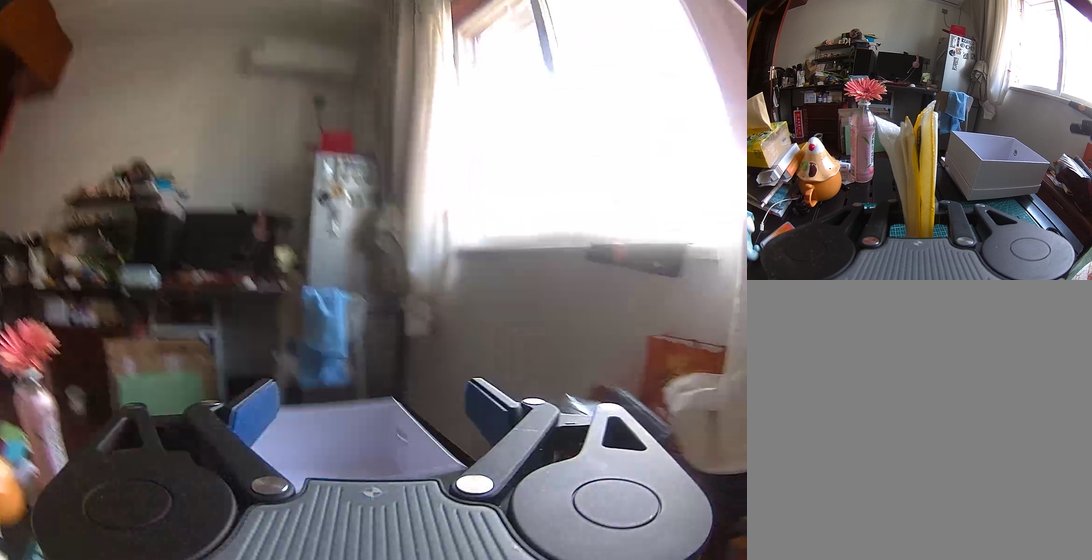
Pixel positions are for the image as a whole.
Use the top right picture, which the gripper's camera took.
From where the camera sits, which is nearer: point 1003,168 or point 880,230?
point 880,230

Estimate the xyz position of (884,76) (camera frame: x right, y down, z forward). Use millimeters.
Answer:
(-450, -1031, 1850)

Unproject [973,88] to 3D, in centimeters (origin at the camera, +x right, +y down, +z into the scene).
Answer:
(59.9, -74.2, 156.8)

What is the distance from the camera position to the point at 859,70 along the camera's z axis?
4.937ft

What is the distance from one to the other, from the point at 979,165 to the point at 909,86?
1.563 metres

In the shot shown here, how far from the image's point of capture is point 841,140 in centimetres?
151.3

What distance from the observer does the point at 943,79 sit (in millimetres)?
1575

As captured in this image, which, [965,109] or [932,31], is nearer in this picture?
[965,109]

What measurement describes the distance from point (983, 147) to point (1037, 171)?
0.224m

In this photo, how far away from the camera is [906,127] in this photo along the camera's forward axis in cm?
9.8

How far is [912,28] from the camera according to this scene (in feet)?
5.465

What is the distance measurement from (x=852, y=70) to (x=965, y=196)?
5.761ft

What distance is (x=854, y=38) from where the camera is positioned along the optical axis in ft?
4.948

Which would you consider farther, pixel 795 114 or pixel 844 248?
pixel 795 114

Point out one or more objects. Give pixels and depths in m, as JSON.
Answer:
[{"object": "white box", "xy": [994, 163], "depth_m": 0.343}, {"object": "folded yellow-and-white shopping bag", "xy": [919, 163], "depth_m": 0.097}, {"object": "dark table", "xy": [881, 172], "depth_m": 0.472}]

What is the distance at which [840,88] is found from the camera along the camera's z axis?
162.2 cm

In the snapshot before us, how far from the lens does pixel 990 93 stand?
1347 mm

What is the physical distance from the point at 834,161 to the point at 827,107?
66.46 inches
